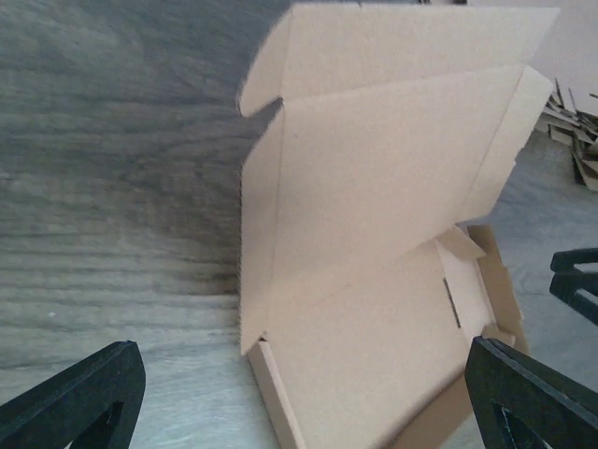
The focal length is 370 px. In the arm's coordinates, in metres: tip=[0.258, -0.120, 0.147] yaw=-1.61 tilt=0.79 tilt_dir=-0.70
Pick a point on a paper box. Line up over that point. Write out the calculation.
Paper box: at (412, 107)
Going straight down, the gripper lands at: (178, 321)
Error right in the image ≈ 0.074 m
Error up in the image ≈ 0.100 m
Image right, in the arm's axes = (cos(yaw), sin(yaw)) = (cos(-1.61), sin(-1.61)) = (-0.039, -0.999)
Image up, in the arm's axes = (-sin(yaw), cos(yaw)) = (0.999, -0.039)
Move = error right * image right + error up * image up = 0.074 * (-0.039, -0.999) + 0.100 * (0.999, -0.039) = (0.097, -0.078) m
Target = tip + move = (0.258, -0.120) + (0.097, -0.078) = (0.355, -0.198) m
Distance to move = sqrt(0.097^2 + (-0.078)^2) = 0.124 m
Lined up already (within 0.02 m)? 0.124 >= 0.02, so no
